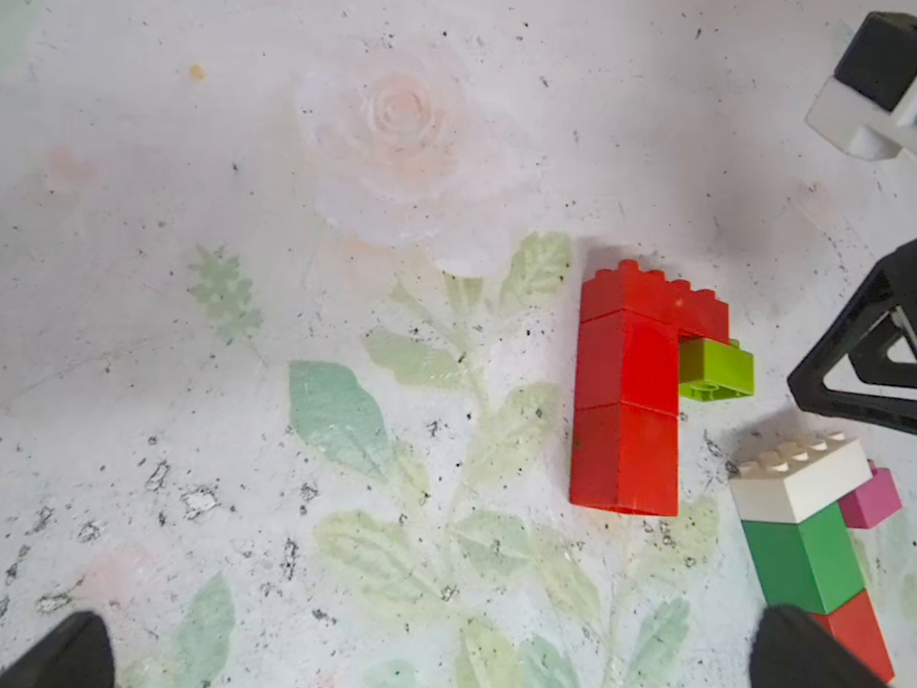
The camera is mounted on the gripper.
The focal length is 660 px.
Q: Judging by the image, how wide do you think the dark green brick at column 806, row 555 is? Round it.
A: 0.04 m
Q: Report the depth value at the dark green brick at column 806, row 555. Round it.
A: 0.30 m
